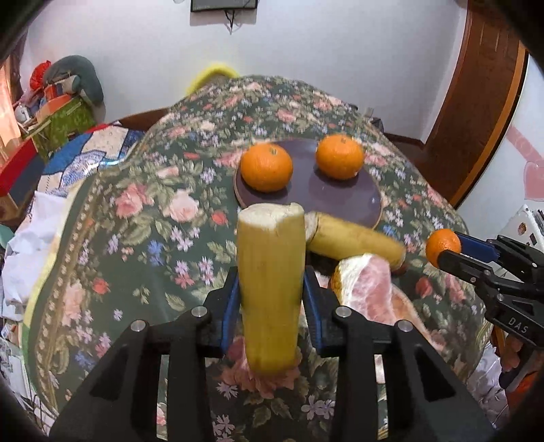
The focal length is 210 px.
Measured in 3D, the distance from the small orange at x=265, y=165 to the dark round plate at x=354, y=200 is 0.127 meters.
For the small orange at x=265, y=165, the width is 0.062 meters.
